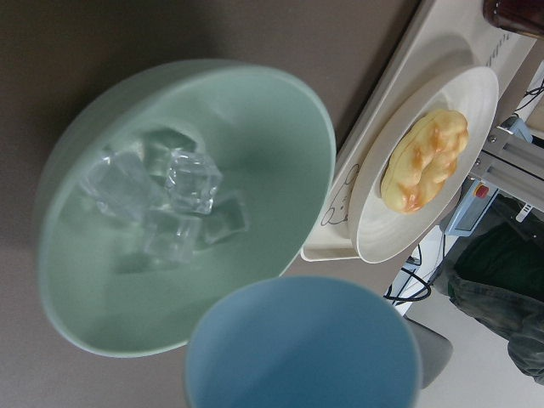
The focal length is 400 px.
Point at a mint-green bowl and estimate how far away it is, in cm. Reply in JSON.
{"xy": [117, 305], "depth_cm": 18.1}
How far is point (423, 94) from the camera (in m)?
0.29
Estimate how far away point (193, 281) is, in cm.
21.4
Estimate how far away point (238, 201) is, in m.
0.22
